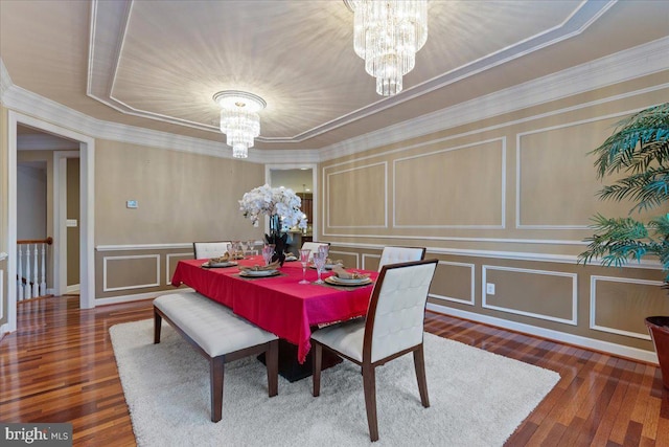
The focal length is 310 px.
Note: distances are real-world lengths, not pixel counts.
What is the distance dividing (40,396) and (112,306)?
2411 mm

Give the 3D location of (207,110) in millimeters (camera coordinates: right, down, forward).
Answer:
(-1513, -1345, 3672)

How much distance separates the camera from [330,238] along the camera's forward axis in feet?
17.9

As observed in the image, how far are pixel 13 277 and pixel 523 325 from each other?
5.14m

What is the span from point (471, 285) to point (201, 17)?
11.4 ft

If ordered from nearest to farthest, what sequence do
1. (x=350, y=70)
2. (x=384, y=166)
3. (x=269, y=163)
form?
1. (x=350, y=70)
2. (x=384, y=166)
3. (x=269, y=163)

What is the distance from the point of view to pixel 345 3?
1.88m

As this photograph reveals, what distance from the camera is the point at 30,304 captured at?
418 cm

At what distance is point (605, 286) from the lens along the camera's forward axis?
259 cm

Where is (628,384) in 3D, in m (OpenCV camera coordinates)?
(1.99, 1.09, 2.08)

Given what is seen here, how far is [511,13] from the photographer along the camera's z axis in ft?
6.52

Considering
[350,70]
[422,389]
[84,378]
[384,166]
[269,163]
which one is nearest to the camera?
[422,389]

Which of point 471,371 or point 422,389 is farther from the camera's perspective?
point 471,371

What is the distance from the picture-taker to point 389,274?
148 centimetres

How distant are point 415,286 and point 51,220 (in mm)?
5818

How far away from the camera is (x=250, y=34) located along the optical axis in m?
2.21

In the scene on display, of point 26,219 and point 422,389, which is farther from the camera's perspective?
point 26,219

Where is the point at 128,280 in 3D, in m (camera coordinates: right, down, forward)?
(-2.89, 0.79, 4.32)

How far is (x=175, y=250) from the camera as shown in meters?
4.74

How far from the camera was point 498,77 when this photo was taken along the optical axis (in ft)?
9.39

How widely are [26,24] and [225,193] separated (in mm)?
3353

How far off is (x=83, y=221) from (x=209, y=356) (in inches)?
139
